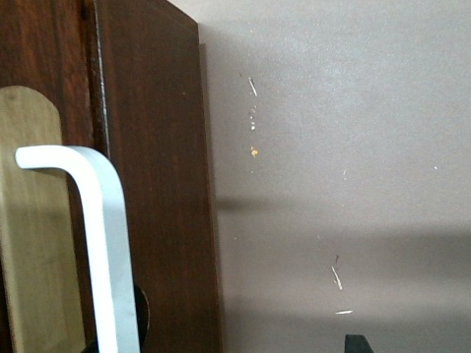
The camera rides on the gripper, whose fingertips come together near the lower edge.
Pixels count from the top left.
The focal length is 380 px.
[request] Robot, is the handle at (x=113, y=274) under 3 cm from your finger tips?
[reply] no
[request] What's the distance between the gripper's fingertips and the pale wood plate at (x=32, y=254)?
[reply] about 8.7 cm
